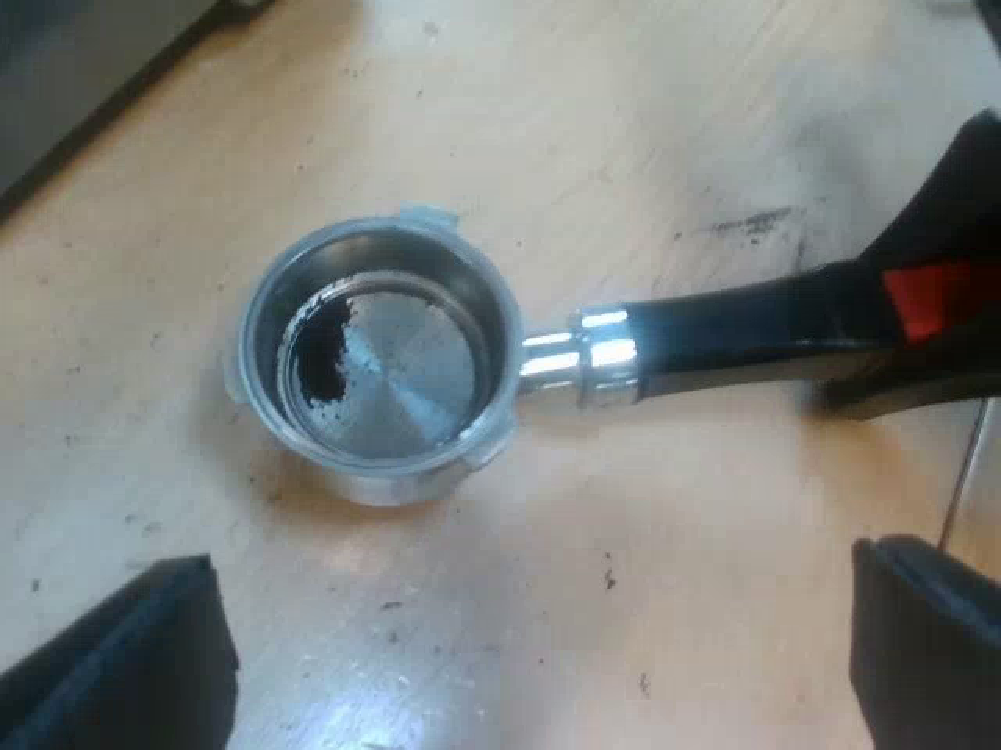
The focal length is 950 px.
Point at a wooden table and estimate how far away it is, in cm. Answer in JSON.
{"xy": [626, 141], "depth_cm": 30.5}
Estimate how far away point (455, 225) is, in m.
0.271
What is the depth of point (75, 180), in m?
0.243
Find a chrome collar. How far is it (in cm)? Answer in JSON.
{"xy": [602, 357], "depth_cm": 23.6}
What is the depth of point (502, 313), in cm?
21.2
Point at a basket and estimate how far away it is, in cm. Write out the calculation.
Location: (374, 250)
Edges: (283, 446), (491, 264)
Apparent size = √((491 − 283)² + (446 − 264)²) = 276 px
True size ≈ 6.2 cm
Distance from the camera = focal length × true size ÷ apparent size = 950 × 6.2 ÷ 276 = 21.3 cm
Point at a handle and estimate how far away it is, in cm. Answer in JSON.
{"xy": [751, 327], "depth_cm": 23.9}
